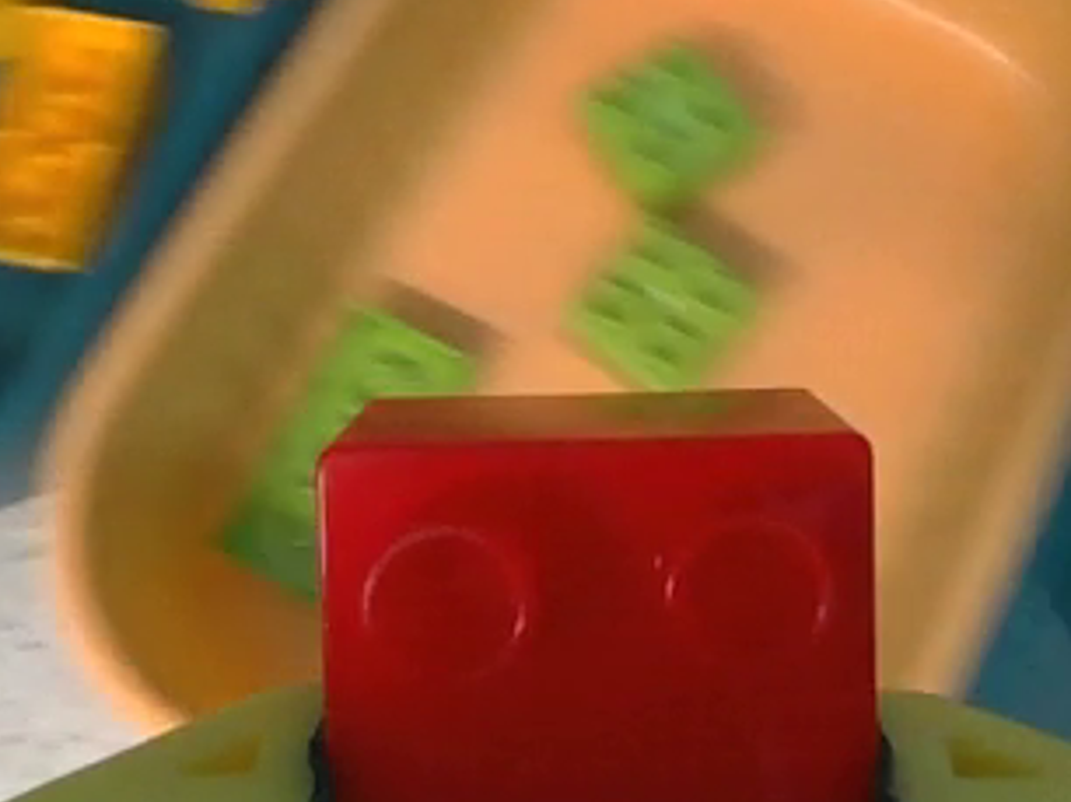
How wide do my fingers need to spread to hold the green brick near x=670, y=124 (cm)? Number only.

3

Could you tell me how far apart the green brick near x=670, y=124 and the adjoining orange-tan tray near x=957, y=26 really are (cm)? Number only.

8

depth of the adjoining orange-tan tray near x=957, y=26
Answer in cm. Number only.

34

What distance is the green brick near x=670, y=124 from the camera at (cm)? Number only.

32

